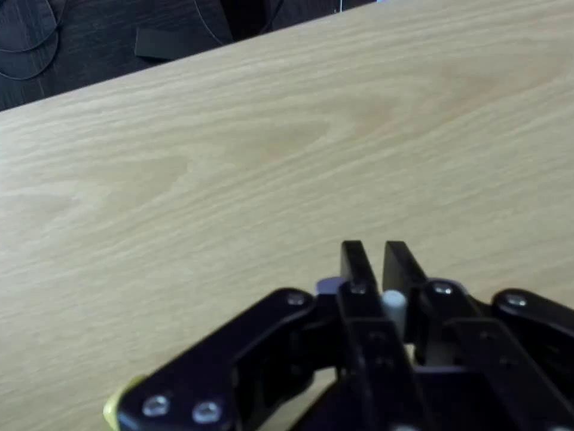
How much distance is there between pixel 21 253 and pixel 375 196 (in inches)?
12.24

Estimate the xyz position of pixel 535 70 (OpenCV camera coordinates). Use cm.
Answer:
(21.9, -12.8, 38.2)

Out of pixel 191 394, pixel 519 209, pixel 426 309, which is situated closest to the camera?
pixel 191 394

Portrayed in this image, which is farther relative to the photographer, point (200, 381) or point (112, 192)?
point (112, 192)

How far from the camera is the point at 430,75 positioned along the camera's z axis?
1.260 feet

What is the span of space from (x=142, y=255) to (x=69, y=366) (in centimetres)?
11.5

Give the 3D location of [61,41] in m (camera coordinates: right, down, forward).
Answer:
(-0.593, -0.460, 1.178)

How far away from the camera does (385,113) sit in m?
0.384

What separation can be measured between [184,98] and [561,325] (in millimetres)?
346

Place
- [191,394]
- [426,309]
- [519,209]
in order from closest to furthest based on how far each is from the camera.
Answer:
[191,394]
[426,309]
[519,209]

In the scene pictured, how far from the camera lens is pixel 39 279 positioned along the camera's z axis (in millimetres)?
385

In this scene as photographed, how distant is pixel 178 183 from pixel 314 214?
0.397 ft

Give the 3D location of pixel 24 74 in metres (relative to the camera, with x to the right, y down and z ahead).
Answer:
(-0.695, -0.373, 1.185)

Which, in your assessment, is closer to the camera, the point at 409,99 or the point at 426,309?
the point at 426,309

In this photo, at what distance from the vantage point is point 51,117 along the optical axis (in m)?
0.388

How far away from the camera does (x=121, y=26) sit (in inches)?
45.98

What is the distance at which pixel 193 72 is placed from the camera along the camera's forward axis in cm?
38.8

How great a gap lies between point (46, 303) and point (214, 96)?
231 millimetres

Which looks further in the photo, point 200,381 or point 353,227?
point 353,227

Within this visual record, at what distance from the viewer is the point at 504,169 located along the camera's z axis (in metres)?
0.381

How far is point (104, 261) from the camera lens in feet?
1.262

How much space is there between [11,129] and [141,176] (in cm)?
11.9

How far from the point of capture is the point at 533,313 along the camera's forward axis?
112 mm
